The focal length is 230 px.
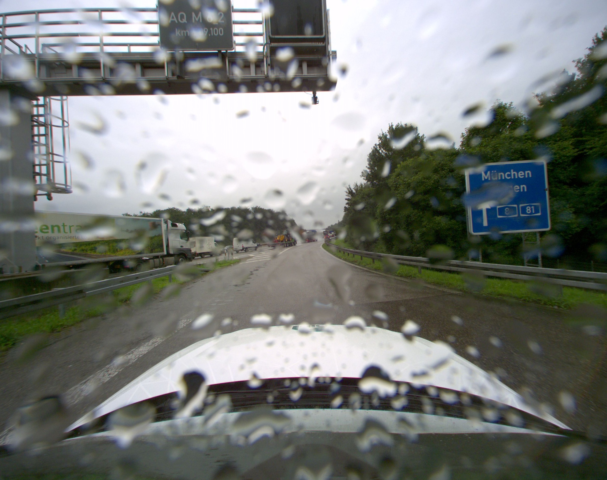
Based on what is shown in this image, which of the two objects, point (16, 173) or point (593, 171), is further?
point (593, 171)

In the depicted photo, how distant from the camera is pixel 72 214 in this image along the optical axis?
1251cm

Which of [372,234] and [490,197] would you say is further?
[372,234]

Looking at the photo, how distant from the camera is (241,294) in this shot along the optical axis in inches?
266

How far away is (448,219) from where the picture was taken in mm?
13057

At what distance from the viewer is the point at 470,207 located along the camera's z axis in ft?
24.3

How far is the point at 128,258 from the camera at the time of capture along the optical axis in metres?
15.1

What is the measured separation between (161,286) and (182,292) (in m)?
1.73

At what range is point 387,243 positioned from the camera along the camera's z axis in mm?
15370

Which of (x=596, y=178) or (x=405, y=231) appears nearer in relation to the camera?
(x=405, y=231)

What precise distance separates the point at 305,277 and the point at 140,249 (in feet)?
44.6

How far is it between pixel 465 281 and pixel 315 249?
1049 inches

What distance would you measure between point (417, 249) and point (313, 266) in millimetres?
6029

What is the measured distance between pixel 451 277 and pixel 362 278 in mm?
2847

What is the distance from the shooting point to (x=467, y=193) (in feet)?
24.4

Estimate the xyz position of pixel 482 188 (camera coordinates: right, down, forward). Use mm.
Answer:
(5669, -1608, 7355)

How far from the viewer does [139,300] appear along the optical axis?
6585mm

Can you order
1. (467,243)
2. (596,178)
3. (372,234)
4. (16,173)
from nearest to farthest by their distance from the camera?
(16,173) → (467,243) → (596,178) → (372,234)

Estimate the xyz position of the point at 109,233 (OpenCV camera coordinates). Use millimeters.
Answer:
(-12393, -321, 14237)

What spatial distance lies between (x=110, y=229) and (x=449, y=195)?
20210 mm

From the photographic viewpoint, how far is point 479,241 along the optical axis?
11.5 metres

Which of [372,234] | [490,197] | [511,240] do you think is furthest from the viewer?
[372,234]

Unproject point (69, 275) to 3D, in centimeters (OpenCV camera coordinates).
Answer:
(-663, 102, 634)
